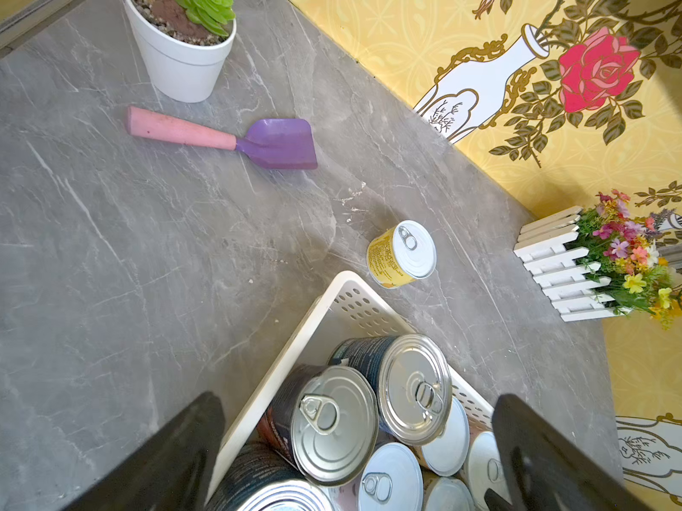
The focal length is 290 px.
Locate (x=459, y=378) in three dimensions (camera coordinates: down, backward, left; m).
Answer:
(0.131, -0.322, -0.136)

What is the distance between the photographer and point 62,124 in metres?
0.276

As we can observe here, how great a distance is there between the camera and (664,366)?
0.638 m

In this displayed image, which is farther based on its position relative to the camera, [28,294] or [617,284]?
[617,284]

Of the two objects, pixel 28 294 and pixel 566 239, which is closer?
pixel 28 294

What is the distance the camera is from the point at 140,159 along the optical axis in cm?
30.0

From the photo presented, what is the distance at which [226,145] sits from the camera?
33.5cm

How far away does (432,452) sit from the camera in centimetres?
30.3

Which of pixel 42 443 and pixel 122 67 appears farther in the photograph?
pixel 122 67

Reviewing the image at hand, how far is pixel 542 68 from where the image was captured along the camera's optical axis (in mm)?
460

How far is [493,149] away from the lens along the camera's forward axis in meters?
0.608

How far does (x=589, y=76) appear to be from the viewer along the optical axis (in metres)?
0.448

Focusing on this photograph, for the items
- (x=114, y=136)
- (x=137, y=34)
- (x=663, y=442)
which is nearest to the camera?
(x=137, y=34)

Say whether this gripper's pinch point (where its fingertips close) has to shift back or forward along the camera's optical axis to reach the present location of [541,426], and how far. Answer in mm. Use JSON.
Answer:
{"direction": "back", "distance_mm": 22}

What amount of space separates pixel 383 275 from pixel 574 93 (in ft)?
1.533

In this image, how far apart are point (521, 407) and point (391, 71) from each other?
0.589 m

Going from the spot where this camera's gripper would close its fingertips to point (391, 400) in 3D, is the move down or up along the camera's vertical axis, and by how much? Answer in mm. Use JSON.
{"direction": "down", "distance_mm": 67}

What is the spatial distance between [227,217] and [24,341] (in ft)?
0.594

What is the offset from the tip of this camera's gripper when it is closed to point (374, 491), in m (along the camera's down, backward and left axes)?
(0.152, -0.166, -0.027)

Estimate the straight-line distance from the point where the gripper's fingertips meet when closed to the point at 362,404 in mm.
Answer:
148

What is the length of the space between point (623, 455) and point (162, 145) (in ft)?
3.465

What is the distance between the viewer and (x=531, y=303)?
578mm

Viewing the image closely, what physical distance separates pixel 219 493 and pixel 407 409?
15.0 centimetres

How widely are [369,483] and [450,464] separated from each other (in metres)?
0.106

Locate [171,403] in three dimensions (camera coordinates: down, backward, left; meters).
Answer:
(0.122, -0.262, 0.148)

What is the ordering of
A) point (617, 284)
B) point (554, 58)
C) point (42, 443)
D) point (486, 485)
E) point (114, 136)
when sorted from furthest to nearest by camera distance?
1. point (617, 284)
2. point (554, 58)
3. point (486, 485)
4. point (114, 136)
5. point (42, 443)

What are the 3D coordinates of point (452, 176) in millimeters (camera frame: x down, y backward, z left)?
(-151, -565, -226)
